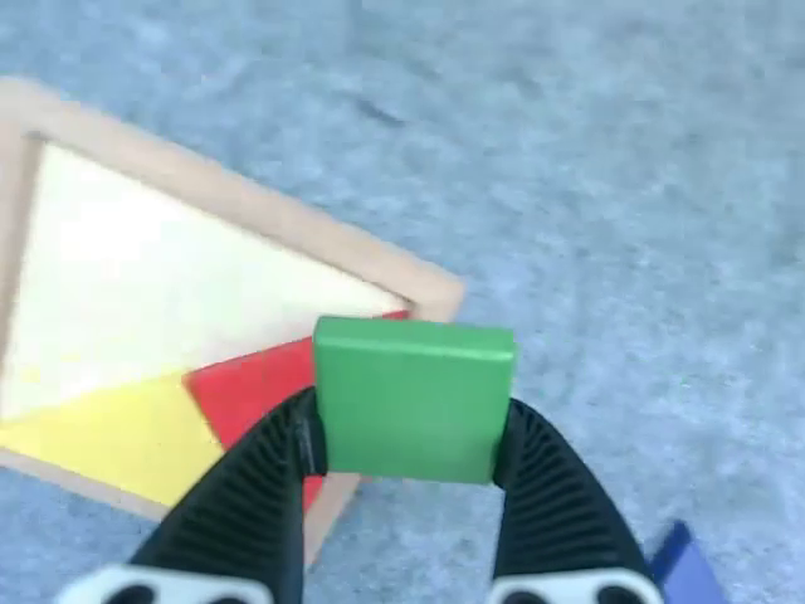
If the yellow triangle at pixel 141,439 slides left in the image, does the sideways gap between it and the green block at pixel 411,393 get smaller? no
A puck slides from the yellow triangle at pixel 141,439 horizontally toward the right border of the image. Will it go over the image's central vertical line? yes
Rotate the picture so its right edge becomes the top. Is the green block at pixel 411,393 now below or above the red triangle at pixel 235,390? above
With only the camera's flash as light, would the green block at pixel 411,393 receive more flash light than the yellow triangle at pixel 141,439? yes
